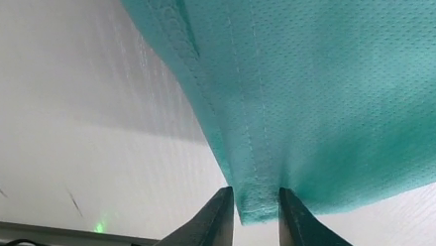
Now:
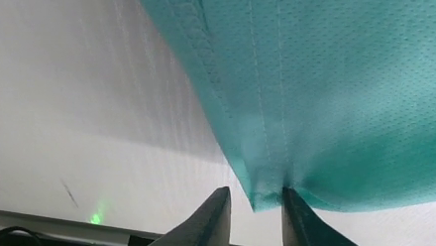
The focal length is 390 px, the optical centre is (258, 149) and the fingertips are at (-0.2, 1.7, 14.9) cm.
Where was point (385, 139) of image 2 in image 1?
[357, 145]
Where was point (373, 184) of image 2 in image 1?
[350, 187]
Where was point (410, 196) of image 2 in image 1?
[385, 196]
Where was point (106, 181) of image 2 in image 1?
[108, 188]
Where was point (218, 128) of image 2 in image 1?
[208, 132]
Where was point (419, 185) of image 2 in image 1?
[392, 184]
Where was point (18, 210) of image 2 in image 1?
[24, 222]
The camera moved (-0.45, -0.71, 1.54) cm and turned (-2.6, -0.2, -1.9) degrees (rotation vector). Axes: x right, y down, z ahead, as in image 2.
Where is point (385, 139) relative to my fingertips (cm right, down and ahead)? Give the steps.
In image 1: (357, 145)
Lens distortion: small
Without the rotation = (357, 145) rotated by (2.6, 0.2, 1.9) degrees = (359, 131)
Parallax in x = 359 - 385 = -26 px
Pixels from centre = 359 - 258 = 101 px
Depth = (focal length × move right - pixels from centre × move ahead) / parallax = (390 × (-0.45) - 101 × 1.54) / (-26) = (-175.5 - 155.54) / (-26) = -331.04 / (-26) = 12.7 cm
Right of the camera = (x - centre x) × depth / focal length = (385 - 258) × 12.7 / 390 = 4.1 cm
Down from the camera = (y - centre y) × depth / focal length = (139 - 149) × 12.7 / 390 = -0.3 cm
Offset = (right, down, depth) - fingertips = (4.1, -0.3, 12.7) - (-0.2, 1.7, 14.9) = (4.3, -2.0, -2.2) cm
Would the fingertips close on that exact spot? no
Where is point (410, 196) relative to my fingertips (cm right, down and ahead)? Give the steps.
In image 1: (385, 196)
Lens distortion: small
Without the rotation = (385, 196) rotated by (2.6, 0.2, 1.9) degrees = (385, 182)
Parallax in x = 385 - 410 = -25 px
Pixels from centre = 385 - 258 = 127 px
Depth = (focal length × move right - pixels from centre × move ahead) / parallax = (390 × (-0.45) - 127 × 1.54) / (-25) = (-175.5 - 195.58) / (-25) = -371.08 / (-25) = 14.8 cm
Right of the camera = (x - centre x) × depth / focal length = (410 - 258) × 14.8 / 390 = 5.8 cm
Down from the camera = (y - centre y) × depth / focal length = (196 - 149) × 14.8 / 390 = 1.8 cm
Offset = (right, down, depth) - fingertips = (5.8, 1.8, 14.8) - (-0.2, 1.7, 14.9) = (6.0, 0.1, -0.1) cm
Would the fingertips close on that exact spot? no
